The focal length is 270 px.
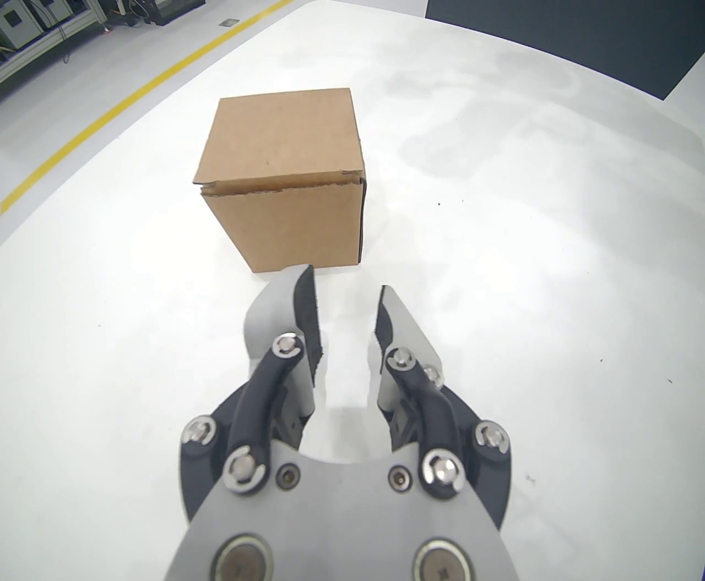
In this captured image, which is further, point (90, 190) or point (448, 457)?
point (90, 190)

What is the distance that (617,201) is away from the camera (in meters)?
0.219

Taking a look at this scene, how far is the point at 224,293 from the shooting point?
193mm

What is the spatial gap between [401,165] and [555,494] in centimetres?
26.2

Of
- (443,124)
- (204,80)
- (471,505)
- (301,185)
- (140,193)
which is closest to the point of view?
(471,505)

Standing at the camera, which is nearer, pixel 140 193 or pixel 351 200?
pixel 351 200

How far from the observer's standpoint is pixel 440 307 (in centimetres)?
18.3

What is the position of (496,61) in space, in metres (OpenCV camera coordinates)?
(0.196, -0.300, 0.314)

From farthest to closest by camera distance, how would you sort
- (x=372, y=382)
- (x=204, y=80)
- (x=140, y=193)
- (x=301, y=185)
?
1. (x=204, y=80)
2. (x=140, y=193)
3. (x=372, y=382)
4. (x=301, y=185)

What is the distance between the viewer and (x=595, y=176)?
0.759 ft

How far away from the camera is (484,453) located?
0.215ft

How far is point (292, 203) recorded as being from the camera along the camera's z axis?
5.43 inches

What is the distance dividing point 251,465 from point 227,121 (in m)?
0.167

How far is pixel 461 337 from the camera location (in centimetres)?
17.4

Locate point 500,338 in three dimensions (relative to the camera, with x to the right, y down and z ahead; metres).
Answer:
(0.104, 0.029, 0.173)

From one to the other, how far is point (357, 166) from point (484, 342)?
0.444 feet

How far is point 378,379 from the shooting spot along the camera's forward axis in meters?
0.165

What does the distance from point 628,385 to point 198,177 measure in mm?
282

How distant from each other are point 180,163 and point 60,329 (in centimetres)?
17.8

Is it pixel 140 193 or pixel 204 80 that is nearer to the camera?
pixel 140 193

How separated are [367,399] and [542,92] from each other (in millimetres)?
395

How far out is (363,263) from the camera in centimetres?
20.0

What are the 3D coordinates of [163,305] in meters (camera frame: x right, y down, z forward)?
(-0.133, 0.008, 0.191)
